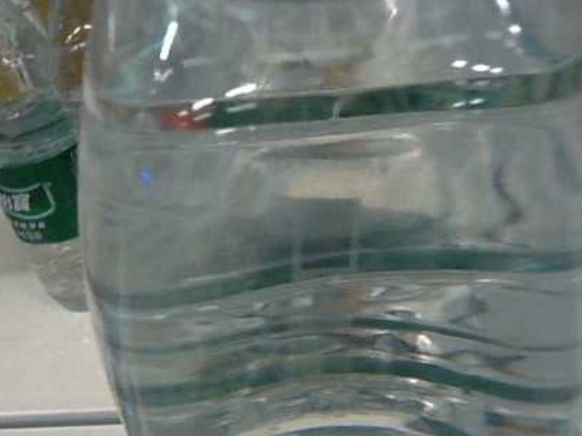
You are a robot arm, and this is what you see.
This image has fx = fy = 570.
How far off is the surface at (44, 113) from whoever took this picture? About 30.4 cm.
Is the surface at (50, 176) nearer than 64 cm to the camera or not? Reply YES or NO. YES.
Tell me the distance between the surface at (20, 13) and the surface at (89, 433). About 22.9 cm.
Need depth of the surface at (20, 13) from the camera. About 29.5 cm.
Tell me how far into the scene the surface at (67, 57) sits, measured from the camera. About 28.9 cm.
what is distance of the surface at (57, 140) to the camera About 31.2 cm.
